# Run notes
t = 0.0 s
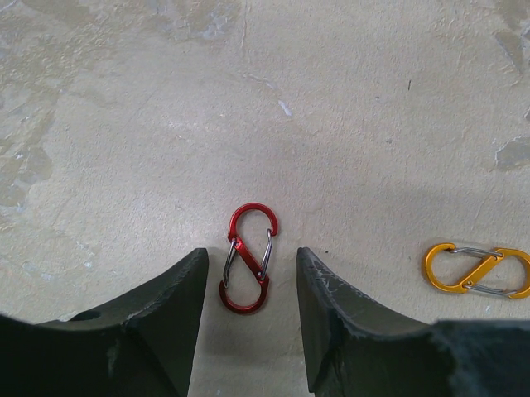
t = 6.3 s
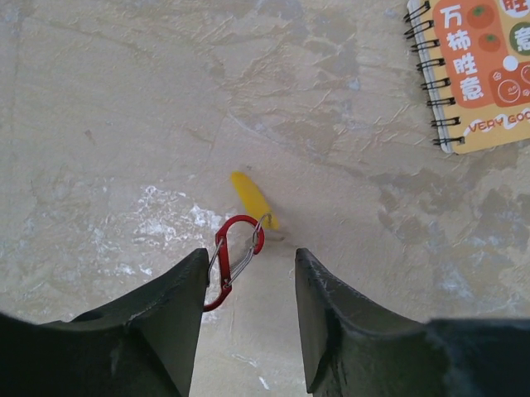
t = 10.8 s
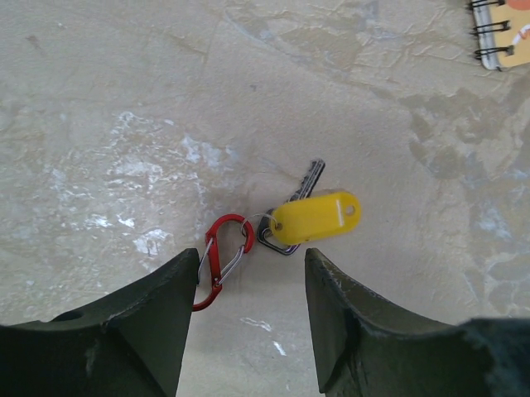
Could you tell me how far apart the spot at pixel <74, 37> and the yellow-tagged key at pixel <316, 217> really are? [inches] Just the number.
6
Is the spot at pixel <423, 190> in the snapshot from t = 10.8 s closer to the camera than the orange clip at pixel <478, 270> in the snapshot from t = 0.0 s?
No.
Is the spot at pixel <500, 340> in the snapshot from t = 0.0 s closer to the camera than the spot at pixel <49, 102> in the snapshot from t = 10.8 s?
Yes.
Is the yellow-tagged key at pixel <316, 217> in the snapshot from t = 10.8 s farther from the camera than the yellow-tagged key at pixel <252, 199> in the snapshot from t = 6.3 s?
No.
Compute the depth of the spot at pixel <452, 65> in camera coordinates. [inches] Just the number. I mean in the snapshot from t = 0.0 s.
6
